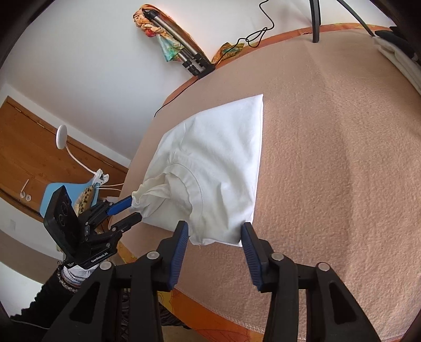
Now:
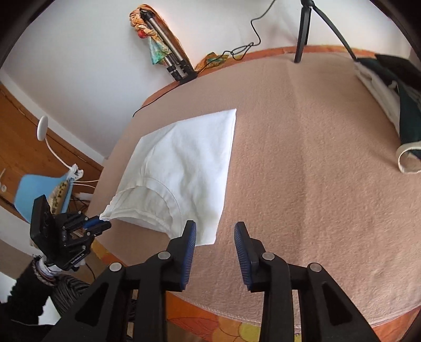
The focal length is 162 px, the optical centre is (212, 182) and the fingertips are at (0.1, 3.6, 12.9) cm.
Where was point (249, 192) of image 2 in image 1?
[286, 185]
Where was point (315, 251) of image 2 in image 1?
[365, 254]
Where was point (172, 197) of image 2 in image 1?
[199, 194]
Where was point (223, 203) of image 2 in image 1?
[256, 200]
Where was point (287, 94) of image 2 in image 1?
[313, 74]
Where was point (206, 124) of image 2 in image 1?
[231, 112]
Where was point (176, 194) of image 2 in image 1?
[203, 193]
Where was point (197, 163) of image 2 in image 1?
[224, 155]
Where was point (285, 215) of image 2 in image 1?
[330, 211]
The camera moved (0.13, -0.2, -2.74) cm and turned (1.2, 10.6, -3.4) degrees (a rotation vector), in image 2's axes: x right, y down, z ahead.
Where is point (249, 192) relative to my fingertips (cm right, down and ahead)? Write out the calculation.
Same point in image 1: (286, 185)
Lens distortion: small
Corrected for the turn = (286, 185) rotated by (-1.2, -10.6, 3.4) degrees = (252, 191)
Shift in x = 252 - 249 = 3 px, too small to triangulate
Depth ≈ 17.7 cm
Right of the camera = (x - centre x) * depth / focal length = (249 - 212) * 17.7 / 162 = 4.0 cm
Down from the camera = (y - centre y) * depth / focal length = (192 - 182) * 17.7 / 162 = 1.1 cm
From the fingertips = (right, down, depth) - fingertips = (4.0, 1.1, 17.7) - (0.1, 3.6, 12.9) = (3.9, -2.5, 4.8) cm
Between the fingers? no
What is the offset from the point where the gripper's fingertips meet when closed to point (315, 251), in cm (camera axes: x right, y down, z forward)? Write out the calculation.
Same point in image 1: (365, 254)
Lens distortion: too large to triangulate
Depth ≈ 11.5 cm
Right of the camera ≈ 9.4 cm
Down from the camera ≈ 6.3 cm
From the fingertips = (right, down, depth) - fingertips = (9.4, 6.3, 11.5) - (0.1, 3.6, 12.9) = (9.3, 2.7, -1.4) cm
Between the fingers? no
